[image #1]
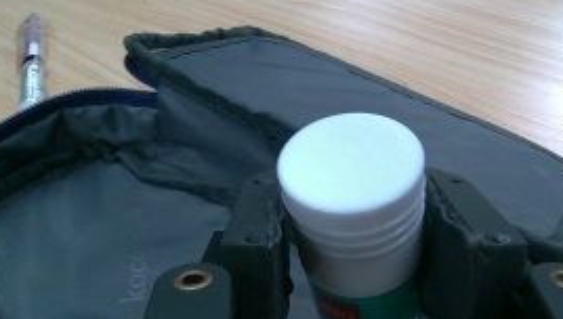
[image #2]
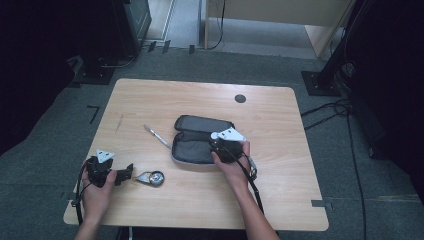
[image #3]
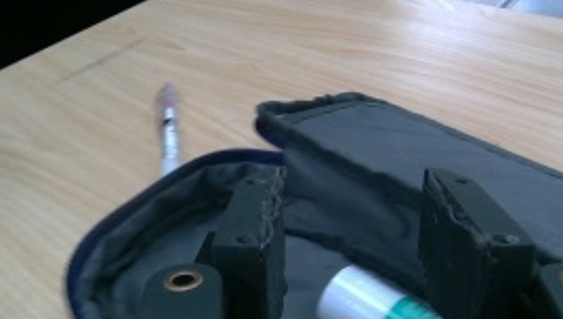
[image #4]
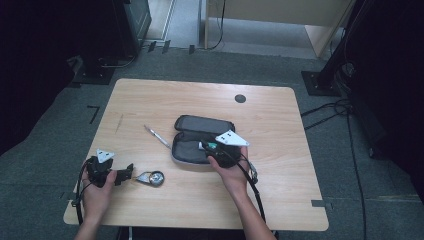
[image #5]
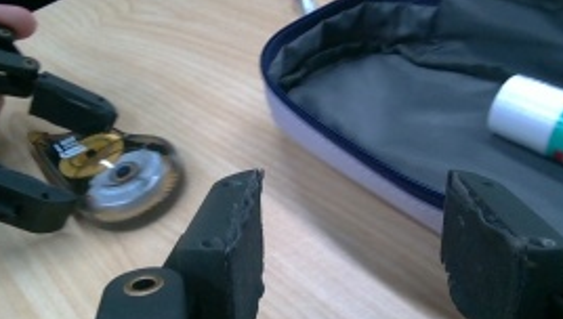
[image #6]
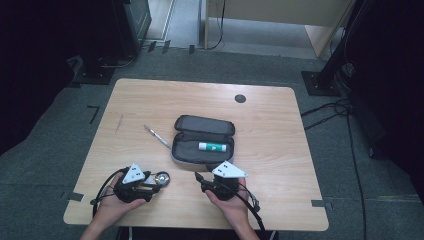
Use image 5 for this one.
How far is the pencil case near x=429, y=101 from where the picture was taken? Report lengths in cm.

21.1 centimeters

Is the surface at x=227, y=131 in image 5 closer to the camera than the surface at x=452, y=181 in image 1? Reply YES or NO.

NO

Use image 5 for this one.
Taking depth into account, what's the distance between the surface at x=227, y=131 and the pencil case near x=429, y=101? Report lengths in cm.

10.2 centimeters

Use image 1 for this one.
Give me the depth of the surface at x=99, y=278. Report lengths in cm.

16.8 centimeters

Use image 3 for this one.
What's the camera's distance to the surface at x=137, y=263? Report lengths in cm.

21.0 centimeters

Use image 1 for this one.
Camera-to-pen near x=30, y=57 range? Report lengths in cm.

26.7 centimeters

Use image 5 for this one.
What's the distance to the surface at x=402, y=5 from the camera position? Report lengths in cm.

23.7 centimeters

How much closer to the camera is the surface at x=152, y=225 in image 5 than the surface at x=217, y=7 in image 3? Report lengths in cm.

27.2 centimeters

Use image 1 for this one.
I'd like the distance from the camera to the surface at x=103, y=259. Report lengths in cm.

17.3 centimeters

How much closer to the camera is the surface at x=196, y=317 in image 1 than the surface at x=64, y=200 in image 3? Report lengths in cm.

22.0 centimeters

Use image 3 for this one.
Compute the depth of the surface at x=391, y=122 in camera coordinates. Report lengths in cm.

25.0 centimeters

